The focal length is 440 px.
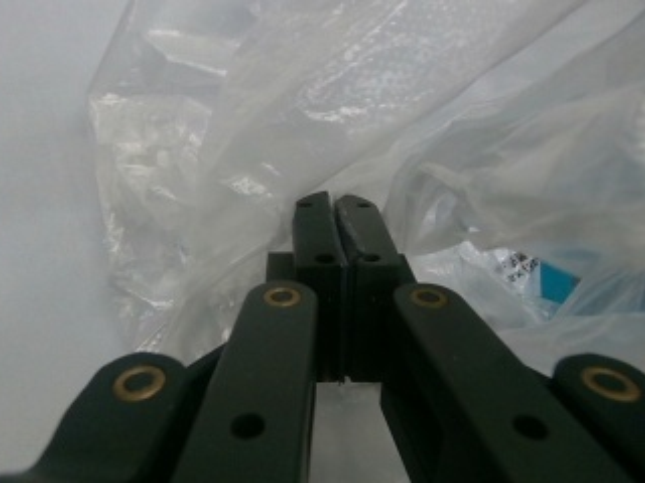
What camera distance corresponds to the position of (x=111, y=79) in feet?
0.401

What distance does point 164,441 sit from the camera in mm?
52

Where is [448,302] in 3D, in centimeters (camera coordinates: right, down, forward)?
(2.2, 1.1, 7.9)

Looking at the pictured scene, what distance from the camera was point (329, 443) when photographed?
0.101 meters

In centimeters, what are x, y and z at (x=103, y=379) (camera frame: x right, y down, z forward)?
(-3.0, 1.9, 5.9)

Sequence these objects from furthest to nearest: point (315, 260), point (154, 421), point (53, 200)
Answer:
point (53, 200) → point (315, 260) → point (154, 421)

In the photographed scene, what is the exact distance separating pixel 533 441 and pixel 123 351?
0.083 metres

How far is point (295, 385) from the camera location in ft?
0.188

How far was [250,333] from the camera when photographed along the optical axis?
0.222 feet

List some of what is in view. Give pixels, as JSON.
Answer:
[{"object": "film", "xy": [277, 151]}]

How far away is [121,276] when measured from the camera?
3.72 inches

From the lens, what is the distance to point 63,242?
0.339 ft

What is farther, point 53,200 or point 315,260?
point 53,200

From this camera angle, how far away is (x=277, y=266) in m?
0.091

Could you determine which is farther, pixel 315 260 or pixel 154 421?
pixel 315 260

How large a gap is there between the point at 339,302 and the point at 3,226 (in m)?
0.083

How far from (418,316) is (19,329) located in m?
0.086

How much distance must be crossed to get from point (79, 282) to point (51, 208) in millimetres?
21
